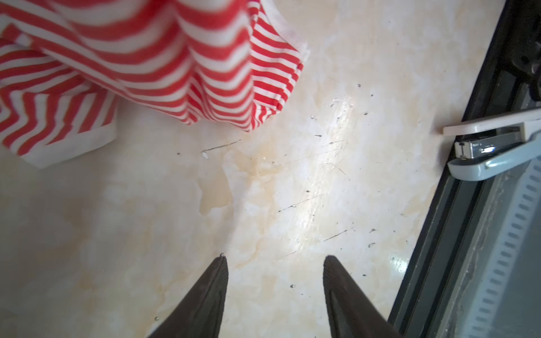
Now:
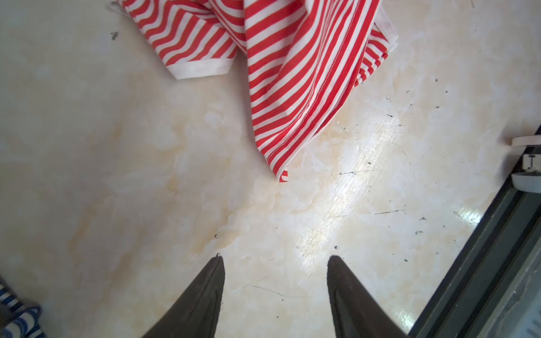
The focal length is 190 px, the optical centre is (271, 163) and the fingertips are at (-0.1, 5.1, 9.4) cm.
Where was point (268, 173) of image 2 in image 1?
[198, 234]
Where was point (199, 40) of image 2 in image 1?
[52, 116]
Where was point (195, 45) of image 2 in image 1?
[50, 122]
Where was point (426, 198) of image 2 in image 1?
[372, 209]
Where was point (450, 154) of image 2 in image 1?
[387, 159]
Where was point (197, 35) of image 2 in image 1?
[46, 111]
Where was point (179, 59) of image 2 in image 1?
[35, 144]
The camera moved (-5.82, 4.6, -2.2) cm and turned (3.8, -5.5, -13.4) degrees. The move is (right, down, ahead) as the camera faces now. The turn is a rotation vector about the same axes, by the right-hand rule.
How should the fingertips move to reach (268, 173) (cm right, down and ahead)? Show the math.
Same point in image 1: (198, 234)
Lens distortion: small
Without the rotation = (198, 234) rotated by (-3.8, 5.5, 13.4) degrees = (201, 229)
Parallax in x = 201 - 268 = -67 px
Pixels from centre = 201 - 271 = -70 px
Depth = (focal length × move right - pixels from centre × move ahead) / parallax = (190 × (-5.82) - (-70) × (-2.2)) / (-67) = (-1105.8 - 154) / (-67) = -1259.8 / (-67) = 18.8 cm
Right of the camera = (x - centre x) × depth / focal length = (268 - 271) × 18.8 / 190 = -0.3 cm
Down from the camera = (y - centre y) × depth / focal length = (173 - 163) × 18.8 / 190 = 1.0 cm
Offset = (right, down, depth) - fingertips = (-0.3, 1.0, 18.8) - (-0.1, 5.1, 9.4) = (-0.2, -4.1, 9.4) cm
Between the fingers? no
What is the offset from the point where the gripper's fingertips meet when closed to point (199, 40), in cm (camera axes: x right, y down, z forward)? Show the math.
Same point in image 1: (52, 116)
Lens distortion: small
Without the rotation = (52, 116) rotated by (-3.8, 5.5, 13.4) degrees = (107, 91)
Parallax in x = 107 - 199 = -92 px
Pixels from centre = 107 - 271 = -164 px
Depth = (focal length × move right - pixels from centre × move ahead) / parallax = (190 × (-5.82) - (-164) × (-2.2)) / (-92) = (-1105.8 - 360.8) / (-92) = -1466.6 / (-92) = 15.9 cm
Right of the camera ≈ -6.2 cm
Down from the camera ≈ -9.6 cm
Offset = (right, down, depth) - fingertips = (-6.2, -9.6, 15.9) - (-0.1, 5.1, 9.4) = (-6.1, -14.7, 6.5) cm
Between the fingers? no
